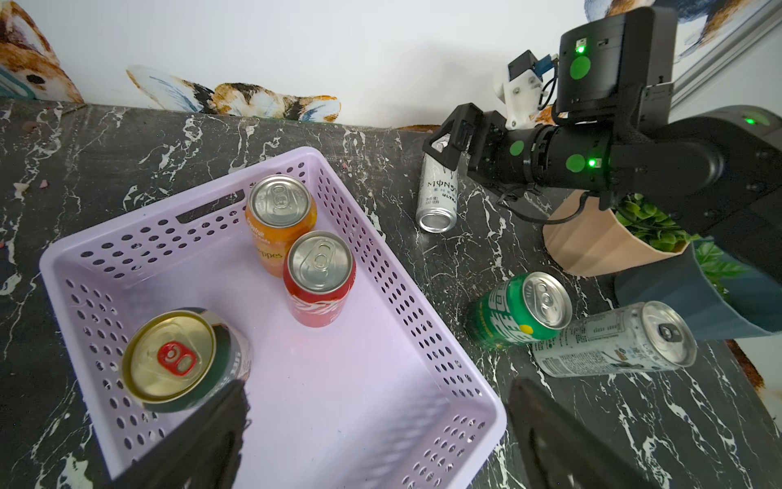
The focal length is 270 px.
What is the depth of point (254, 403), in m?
0.274
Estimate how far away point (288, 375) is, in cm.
29.0
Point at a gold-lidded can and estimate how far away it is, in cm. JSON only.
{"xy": [185, 353], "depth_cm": 18.6}
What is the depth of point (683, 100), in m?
0.536
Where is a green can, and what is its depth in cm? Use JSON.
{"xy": [522, 313], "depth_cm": 26.6}
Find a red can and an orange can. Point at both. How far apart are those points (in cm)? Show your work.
Red can: at (319, 272), depth: about 23.2 cm
Orange can: at (281, 212), depth: about 24.7 cm
Offset in the image plane: about 6.1 cm
Depth offset = 24.7 - 23.2 = 1.5 cm
Distance = sqrt(offset in the image plane^2 + depth offset^2) = sqrt(6.1^2 + 1.5^2) = 6.3 cm
